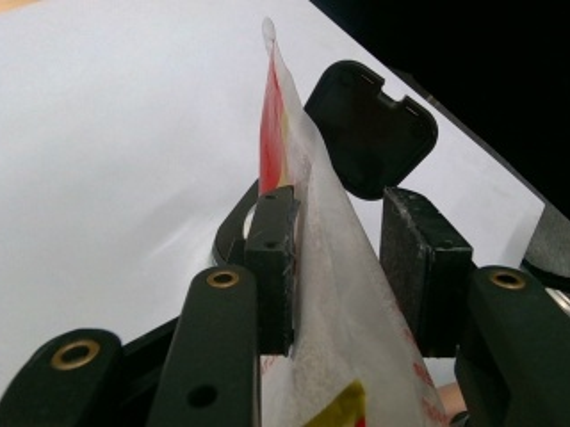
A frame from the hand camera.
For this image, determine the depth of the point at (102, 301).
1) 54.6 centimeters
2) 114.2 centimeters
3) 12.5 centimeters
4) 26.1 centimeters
4) 26.1 centimeters

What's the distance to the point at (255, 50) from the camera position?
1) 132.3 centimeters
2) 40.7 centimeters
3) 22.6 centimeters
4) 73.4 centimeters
2) 40.7 centimeters

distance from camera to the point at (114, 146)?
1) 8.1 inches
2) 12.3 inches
2) 12.3 inches

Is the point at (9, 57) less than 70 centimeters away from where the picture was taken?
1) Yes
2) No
1) Yes

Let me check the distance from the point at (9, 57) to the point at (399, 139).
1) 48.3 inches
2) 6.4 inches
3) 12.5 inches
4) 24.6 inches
3) 12.5 inches

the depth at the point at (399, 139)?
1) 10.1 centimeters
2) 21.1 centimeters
2) 21.1 centimeters

